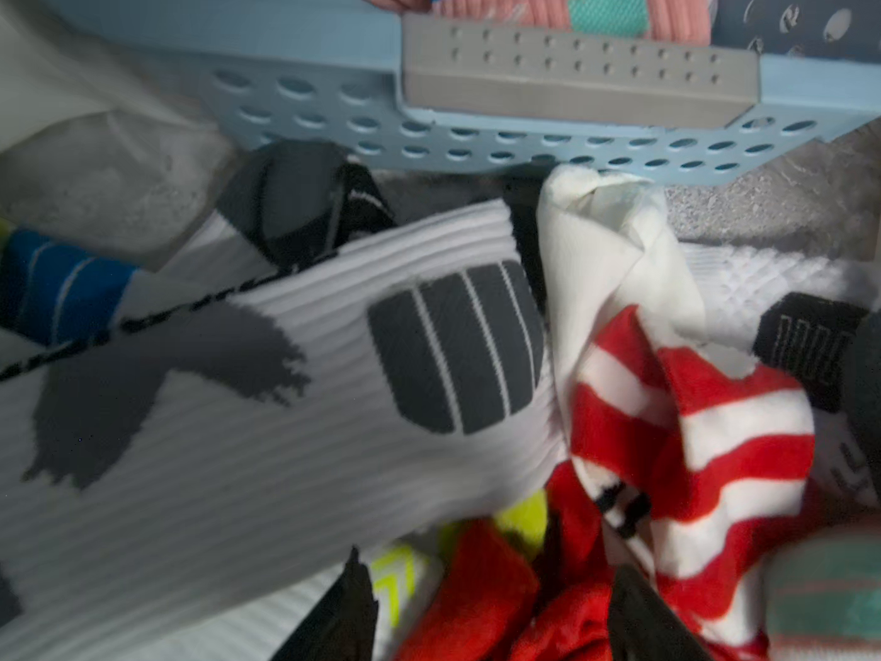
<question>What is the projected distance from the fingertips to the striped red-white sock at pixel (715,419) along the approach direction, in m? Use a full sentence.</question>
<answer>The forward distance from the fingertips along the gripper's pointing direction to the striped red-white sock at pixel (715,419) is 0.037 m.</answer>
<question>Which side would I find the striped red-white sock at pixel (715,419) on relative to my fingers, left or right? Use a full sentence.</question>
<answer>Compared with the jaws, the striped red-white sock at pixel (715,419) is off to the right.</answer>
